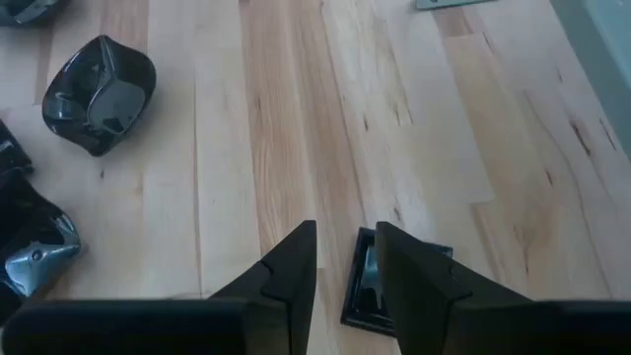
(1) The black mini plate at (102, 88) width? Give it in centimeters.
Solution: 6.9 cm
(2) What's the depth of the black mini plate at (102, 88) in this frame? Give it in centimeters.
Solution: 26.9 cm
